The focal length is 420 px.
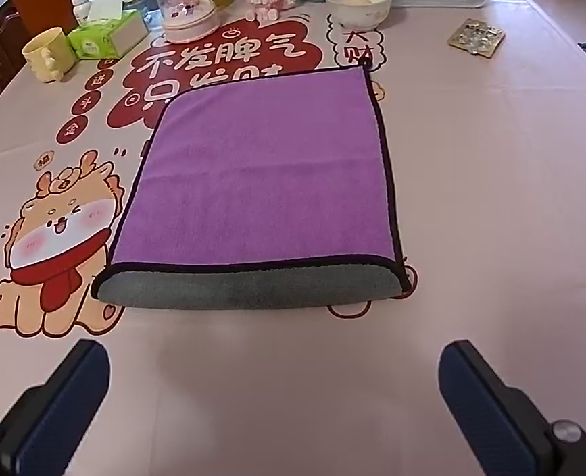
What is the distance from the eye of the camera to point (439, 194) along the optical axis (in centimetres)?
40.6

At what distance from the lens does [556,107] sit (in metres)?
0.461

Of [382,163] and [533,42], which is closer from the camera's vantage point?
[382,163]

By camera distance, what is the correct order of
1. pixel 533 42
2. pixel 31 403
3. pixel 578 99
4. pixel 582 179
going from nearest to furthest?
1. pixel 31 403
2. pixel 582 179
3. pixel 578 99
4. pixel 533 42

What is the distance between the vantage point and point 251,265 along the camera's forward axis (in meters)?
0.366

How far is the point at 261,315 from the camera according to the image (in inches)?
14.18

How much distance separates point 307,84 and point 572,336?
43.8 cm

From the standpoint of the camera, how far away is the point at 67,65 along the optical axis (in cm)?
67.6

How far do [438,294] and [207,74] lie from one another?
46.5cm

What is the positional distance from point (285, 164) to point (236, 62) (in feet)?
0.831

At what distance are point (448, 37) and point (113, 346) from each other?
2.093 ft

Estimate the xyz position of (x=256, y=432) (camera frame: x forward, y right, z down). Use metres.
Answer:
(0.303, -0.028, 0.155)

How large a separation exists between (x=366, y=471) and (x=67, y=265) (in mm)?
372

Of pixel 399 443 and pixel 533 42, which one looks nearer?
pixel 399 443

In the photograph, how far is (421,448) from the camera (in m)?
0.278

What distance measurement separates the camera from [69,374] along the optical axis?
0.090 metres

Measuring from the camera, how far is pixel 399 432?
28.9 cm

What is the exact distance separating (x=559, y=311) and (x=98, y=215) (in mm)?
504

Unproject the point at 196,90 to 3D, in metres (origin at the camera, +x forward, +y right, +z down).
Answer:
(0.561, -0.139, -0.215)

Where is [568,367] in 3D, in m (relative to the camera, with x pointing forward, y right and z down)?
(0.288, 0.241, 0.114)

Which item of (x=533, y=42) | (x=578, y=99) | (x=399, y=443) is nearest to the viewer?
(x=399, y=443)

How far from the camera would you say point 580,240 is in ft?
1.155

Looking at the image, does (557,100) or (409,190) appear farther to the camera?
(557,100)
